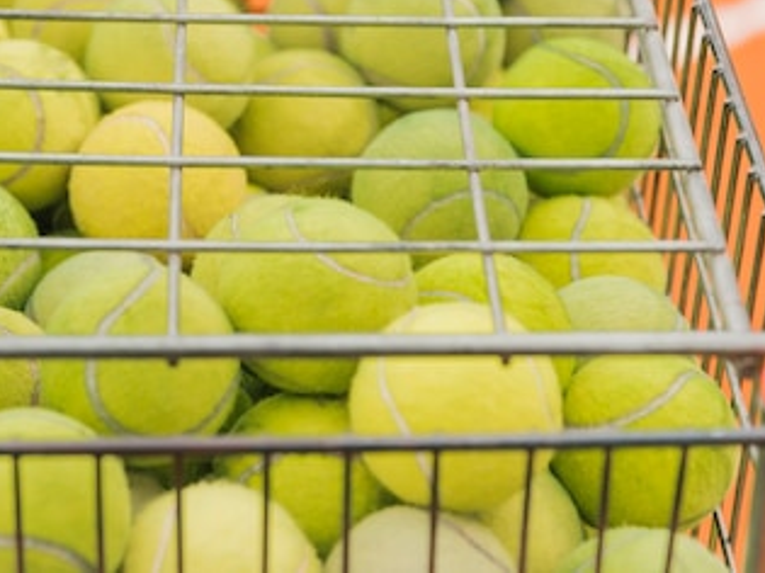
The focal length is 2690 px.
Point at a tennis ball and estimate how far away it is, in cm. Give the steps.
Position in the image: (307, 282)
Edges: (193, 268), (416, 297)
Size in pixels = √((416 - 193)² + (297 - 268)²) = 225 px
True size ≈ 6.7 cm
Depth = focal length × true size / size in pixels = 2690 × 6.7 / 225 = 80.1 cm
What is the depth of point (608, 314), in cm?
82.9
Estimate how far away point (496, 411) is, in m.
0.755
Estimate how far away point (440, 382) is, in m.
0.757
